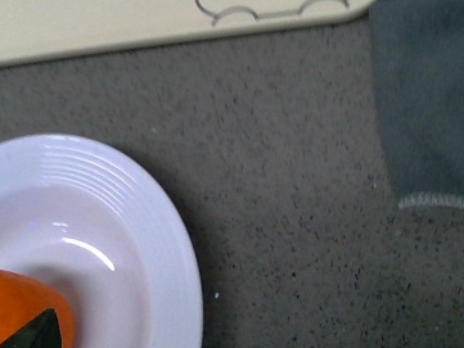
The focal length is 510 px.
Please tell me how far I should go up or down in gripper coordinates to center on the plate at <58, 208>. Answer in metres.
down by 0.083
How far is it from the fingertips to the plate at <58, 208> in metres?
0.229
